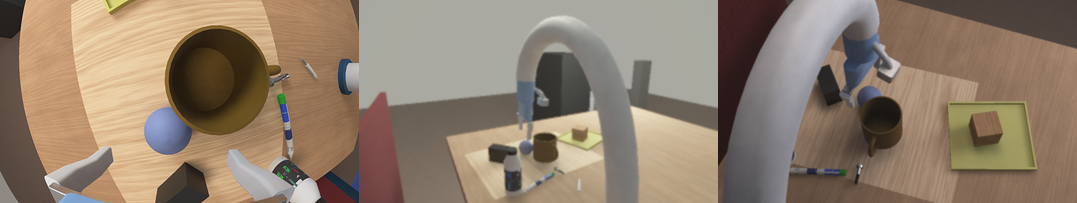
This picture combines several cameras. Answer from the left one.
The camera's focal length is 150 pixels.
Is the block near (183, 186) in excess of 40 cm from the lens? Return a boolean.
False
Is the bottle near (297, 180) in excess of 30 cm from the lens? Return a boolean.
False
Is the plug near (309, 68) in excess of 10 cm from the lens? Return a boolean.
True
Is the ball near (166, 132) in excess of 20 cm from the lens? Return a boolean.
False
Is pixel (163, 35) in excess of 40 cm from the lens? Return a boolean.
False
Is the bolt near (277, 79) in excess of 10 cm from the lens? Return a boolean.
True
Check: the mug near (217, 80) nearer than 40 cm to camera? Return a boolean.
True
